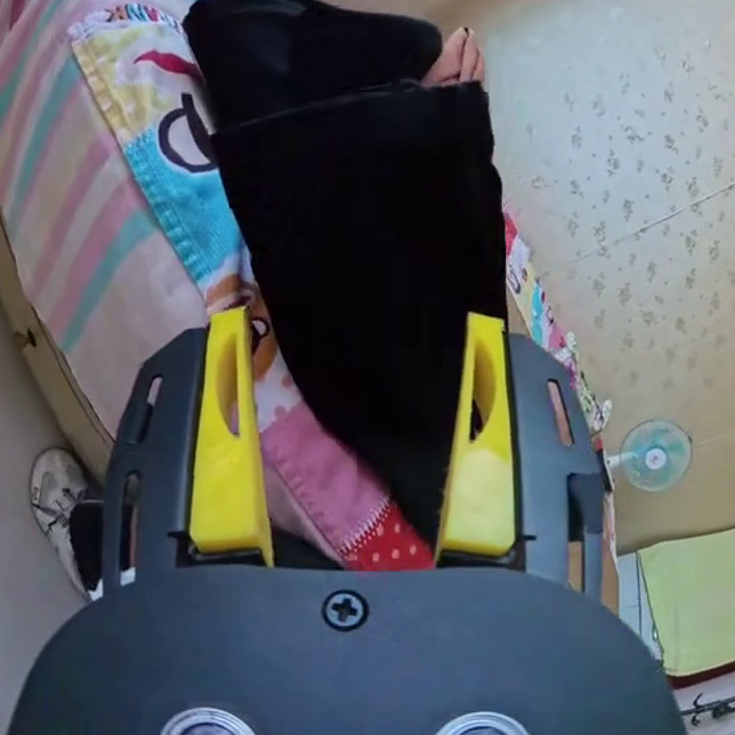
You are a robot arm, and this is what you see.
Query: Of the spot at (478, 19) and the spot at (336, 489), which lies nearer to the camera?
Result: the spot at (336, 489)
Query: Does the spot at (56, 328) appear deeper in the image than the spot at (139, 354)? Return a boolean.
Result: true
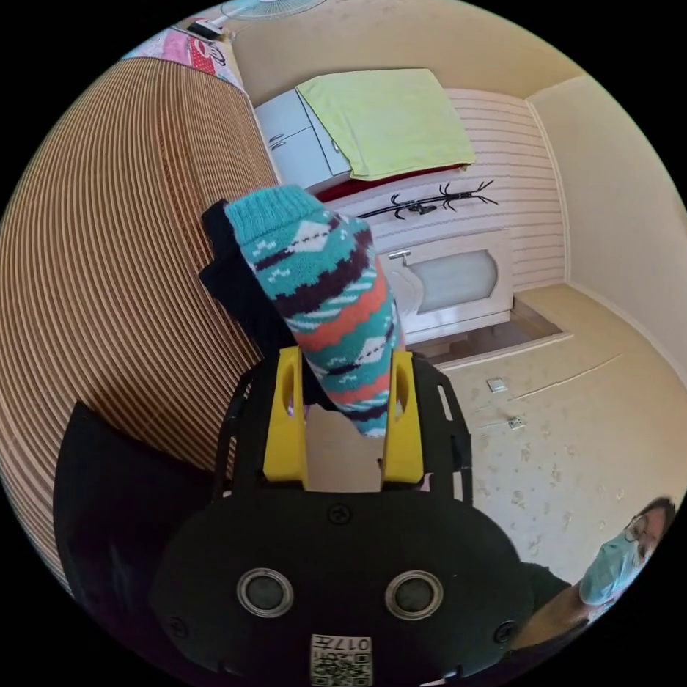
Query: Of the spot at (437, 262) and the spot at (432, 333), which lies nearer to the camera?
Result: the spot at (437, 262)
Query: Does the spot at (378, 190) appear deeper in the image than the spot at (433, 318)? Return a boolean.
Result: false
